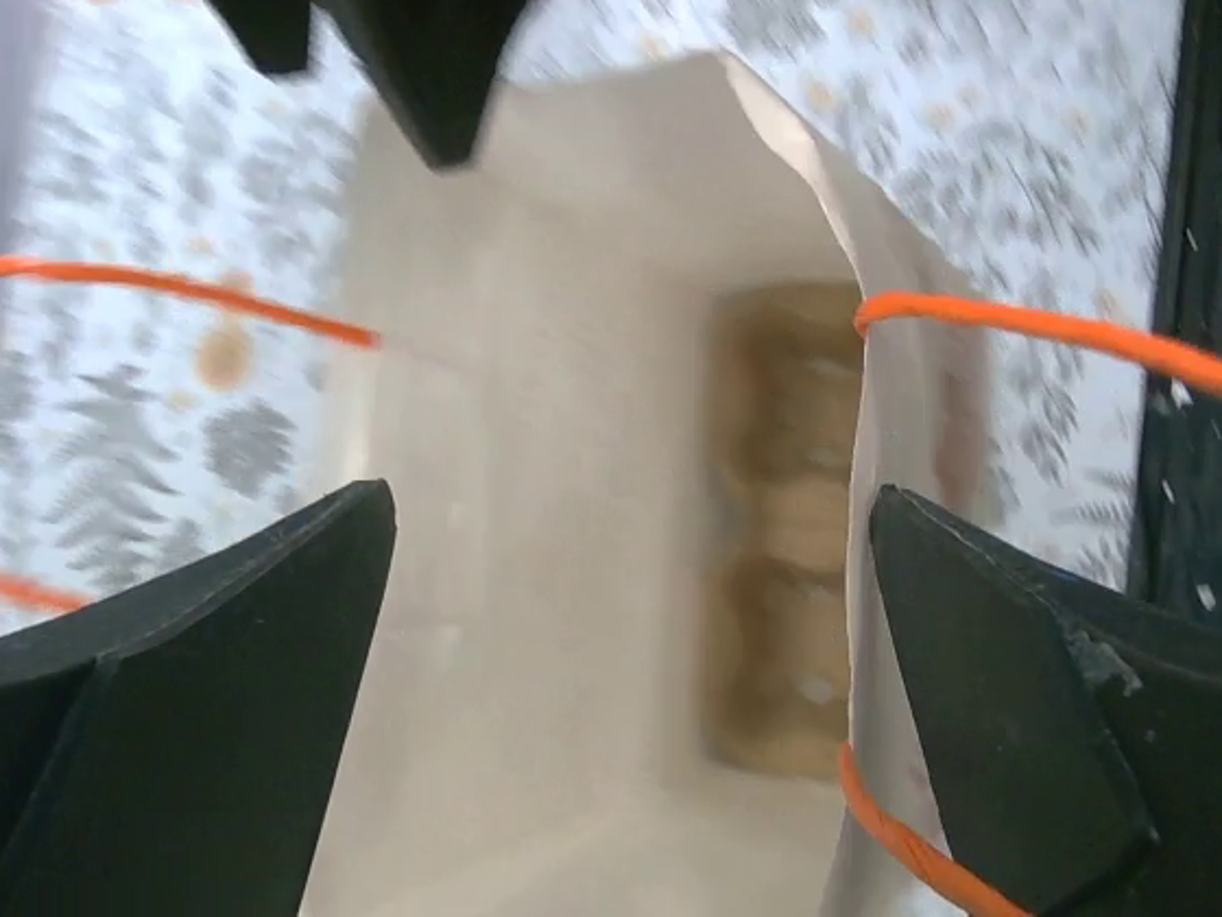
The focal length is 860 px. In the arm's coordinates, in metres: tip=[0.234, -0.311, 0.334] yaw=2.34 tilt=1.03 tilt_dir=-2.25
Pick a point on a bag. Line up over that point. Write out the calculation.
Bag: pixel (577, 688)
Spot straight below the gripper: (748, 516)
Gap right in the image ≈ -0.052 m
Gap up in the image ≈ -0.061 m
Image right, in the arm's axes = (cos(yaw), sin(yaw)) = (cos(2.34), sin(2.34)) = (-0.696, 0.718)
Image up, in the arm's axes = (-sin(yaw), cos(yaw)) = (-0.718, -0.696)
Move = gap right × image right + gap up × image up = -0.052 × (-0.696, 0.718) + (-0.061) × (-0.718, -0.696) = (0.080, 0.005) m
Goal = tip + move = (0.234, -0.311) + (0.080, 0.005) = (0.314, -0.306) m
Distance to move = √(0.080² + 0.005²) = 0.080 m
Already lined up (within 0.02 m)? 0.080 ≥ 0.02, so no
